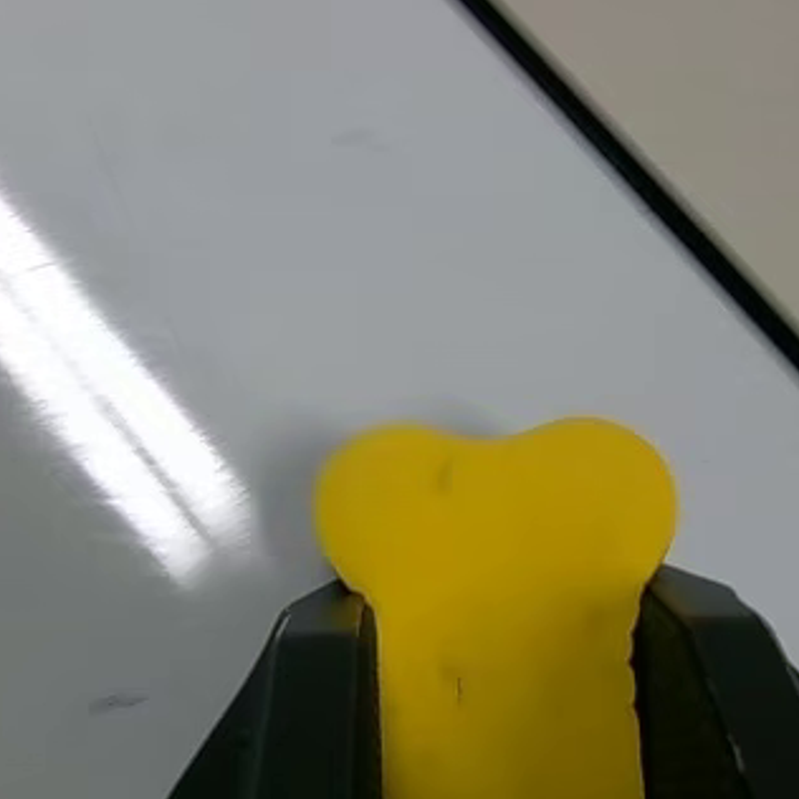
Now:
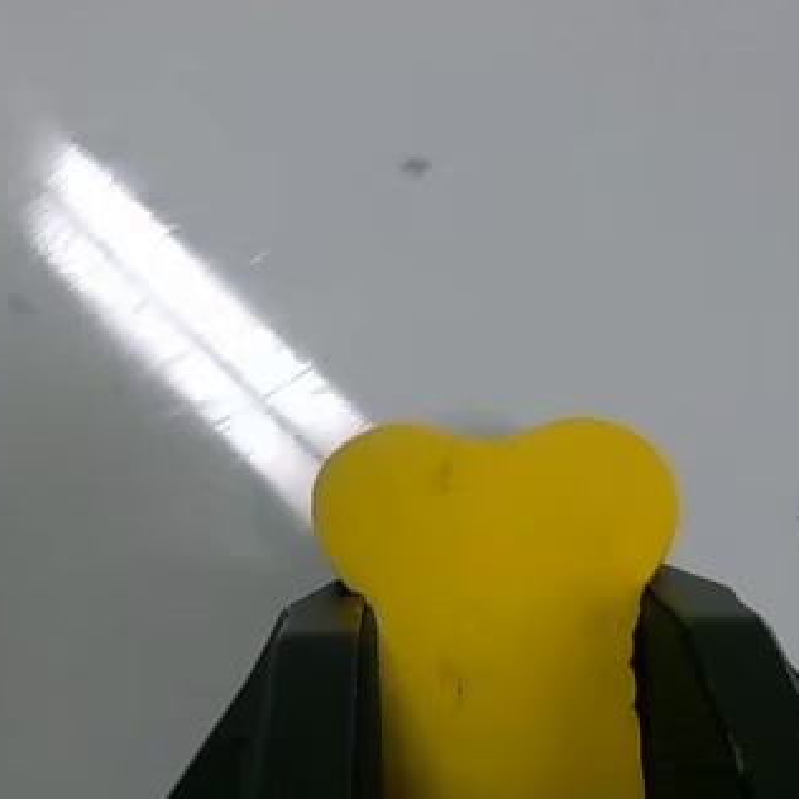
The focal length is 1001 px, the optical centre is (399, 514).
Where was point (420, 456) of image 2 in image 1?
moved
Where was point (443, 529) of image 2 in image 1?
moved
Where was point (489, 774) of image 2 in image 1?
moved
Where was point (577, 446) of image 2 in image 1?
moved
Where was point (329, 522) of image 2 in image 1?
moved
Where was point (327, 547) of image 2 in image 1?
moved
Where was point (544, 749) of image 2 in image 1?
moved
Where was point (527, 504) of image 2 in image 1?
moved
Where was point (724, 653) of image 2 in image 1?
on the gripper
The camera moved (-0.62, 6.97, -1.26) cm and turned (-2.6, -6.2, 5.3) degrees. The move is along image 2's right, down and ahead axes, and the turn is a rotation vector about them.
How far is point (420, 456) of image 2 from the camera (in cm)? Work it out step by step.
Match in image 1: it moved, so can't triangulate
Depth by eye ≈ 9.8 cm
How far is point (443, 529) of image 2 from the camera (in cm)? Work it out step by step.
Match in image 1: it moved, so can't triangulate
Depth by eye ≈ 9.6 cm
